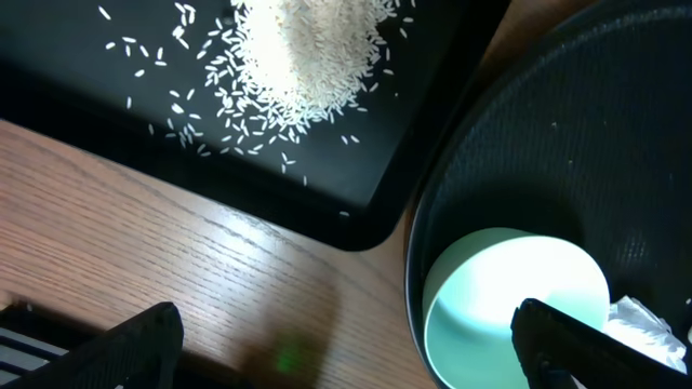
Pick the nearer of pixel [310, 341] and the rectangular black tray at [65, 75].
The rectangular black tray at [65, 75] is closer.
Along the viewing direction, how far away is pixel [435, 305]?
The depth is 0.260 m.
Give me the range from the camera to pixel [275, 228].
About 0.246 m from the camera.
